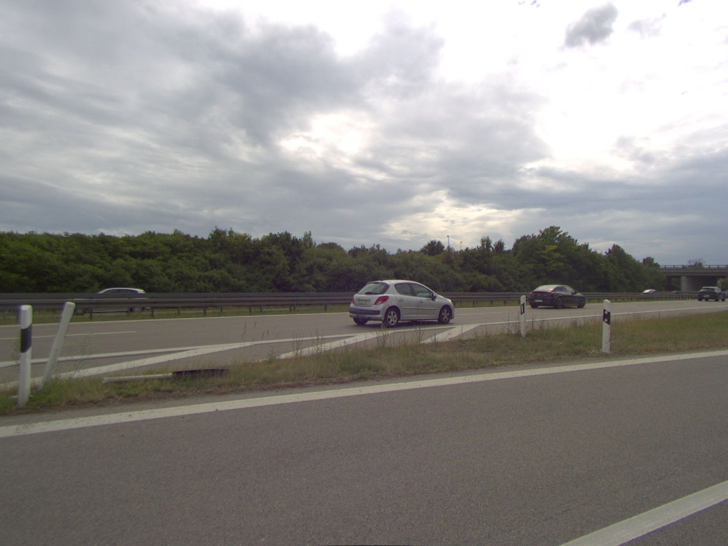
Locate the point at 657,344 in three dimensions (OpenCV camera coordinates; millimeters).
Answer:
(6454, 1519, 9733)

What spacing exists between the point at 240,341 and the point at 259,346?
35.1 inches

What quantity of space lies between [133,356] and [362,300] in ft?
22.1

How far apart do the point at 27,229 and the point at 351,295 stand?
3139 centimetres

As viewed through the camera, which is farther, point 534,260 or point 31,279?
point 534,260

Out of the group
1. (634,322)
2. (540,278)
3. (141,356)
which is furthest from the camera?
(540,278)

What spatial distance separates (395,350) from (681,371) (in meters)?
4.69

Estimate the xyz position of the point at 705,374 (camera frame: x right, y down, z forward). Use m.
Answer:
(5.44, 1.56, 7.03)

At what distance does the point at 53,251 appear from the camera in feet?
101

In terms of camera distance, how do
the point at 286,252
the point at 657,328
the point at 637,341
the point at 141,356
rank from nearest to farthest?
1. the point at 141,356
2. the point at 637,341
3. the point at 657,328
4. the point at 286,252

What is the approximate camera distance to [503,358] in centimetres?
790

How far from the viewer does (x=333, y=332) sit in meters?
11.6

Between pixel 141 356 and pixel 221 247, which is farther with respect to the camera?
pixel 221 247

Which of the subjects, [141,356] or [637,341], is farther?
[637,341]

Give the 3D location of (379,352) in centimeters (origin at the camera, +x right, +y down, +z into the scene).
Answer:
(28, 141, 829)

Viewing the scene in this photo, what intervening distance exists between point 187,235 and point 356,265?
16.7 meters

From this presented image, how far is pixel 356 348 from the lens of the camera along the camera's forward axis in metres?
8.33

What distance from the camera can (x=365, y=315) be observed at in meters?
13.3

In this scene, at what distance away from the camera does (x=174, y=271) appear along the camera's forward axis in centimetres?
3549

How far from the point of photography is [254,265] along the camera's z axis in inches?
1669

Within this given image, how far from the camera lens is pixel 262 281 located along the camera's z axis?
131ft

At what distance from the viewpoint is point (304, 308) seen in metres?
13.0

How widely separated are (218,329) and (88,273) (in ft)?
82.9
